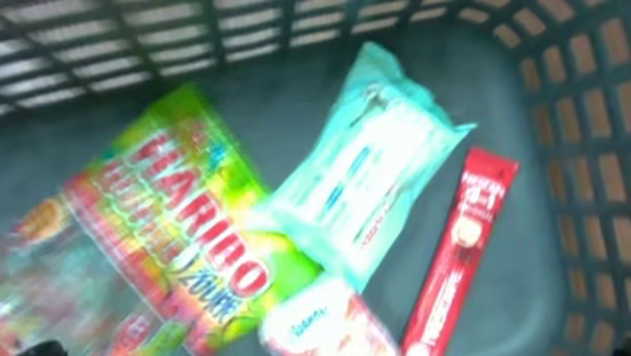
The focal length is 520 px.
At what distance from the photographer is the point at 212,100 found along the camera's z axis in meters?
0.308

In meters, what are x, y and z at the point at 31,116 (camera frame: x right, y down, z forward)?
(-0.152, -0.033, 0.288)

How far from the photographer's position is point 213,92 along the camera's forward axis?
1.010 feet

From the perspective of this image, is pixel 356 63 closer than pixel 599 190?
No

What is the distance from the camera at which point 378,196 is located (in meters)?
0.295

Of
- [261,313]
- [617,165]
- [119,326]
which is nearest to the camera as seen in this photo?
[617,165]

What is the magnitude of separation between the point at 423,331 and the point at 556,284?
0.091m

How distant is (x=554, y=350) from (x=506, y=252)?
6.5cm

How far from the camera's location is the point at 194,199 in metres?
0.293

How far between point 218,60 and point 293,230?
0.102 metres

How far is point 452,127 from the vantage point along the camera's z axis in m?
0.316

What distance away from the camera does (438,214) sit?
1.061ft

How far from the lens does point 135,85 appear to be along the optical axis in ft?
0.941

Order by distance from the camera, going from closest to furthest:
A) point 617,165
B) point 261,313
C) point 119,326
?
point 617,165 → point 119,326 → point 261,313

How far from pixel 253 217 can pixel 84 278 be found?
94 millimetres

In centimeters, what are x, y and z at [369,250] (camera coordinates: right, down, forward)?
(3.1, 4.2, 29.5)

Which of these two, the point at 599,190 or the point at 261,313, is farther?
the point at 261,313

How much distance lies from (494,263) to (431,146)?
0.089m

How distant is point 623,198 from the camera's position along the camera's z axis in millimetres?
256

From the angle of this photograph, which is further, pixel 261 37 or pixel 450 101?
pixel 450 101

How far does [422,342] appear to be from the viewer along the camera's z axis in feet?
1.026

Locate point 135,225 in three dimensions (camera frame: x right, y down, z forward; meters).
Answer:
(-0.096, 0.025, 0.283)
